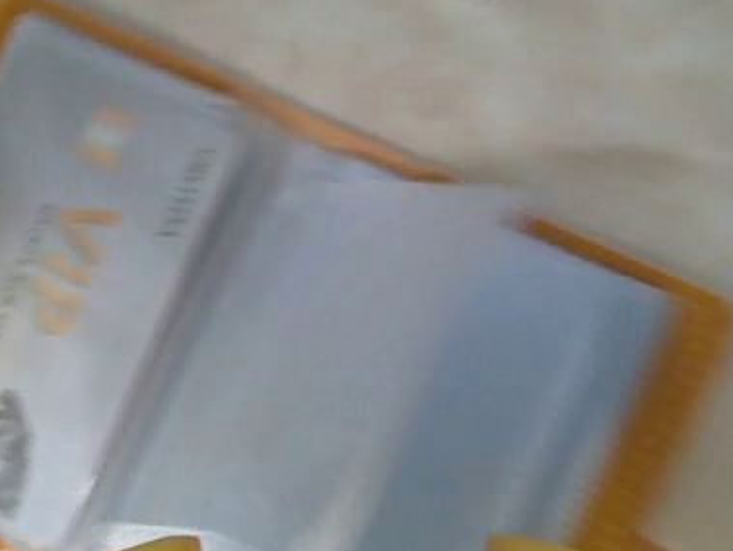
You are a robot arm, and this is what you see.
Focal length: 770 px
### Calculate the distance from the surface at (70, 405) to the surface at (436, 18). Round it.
around 10 cm

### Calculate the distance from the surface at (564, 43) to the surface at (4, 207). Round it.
around 11 cm

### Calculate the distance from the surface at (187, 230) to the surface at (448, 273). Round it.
around 5 cm

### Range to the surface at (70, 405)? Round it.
around 14 cm

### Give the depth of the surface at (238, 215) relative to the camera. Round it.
around 14 cm

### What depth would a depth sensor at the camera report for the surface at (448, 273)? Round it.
around 13 cm

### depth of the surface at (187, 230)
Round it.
around 14 cm

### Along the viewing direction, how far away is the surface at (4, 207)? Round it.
around 15 cm

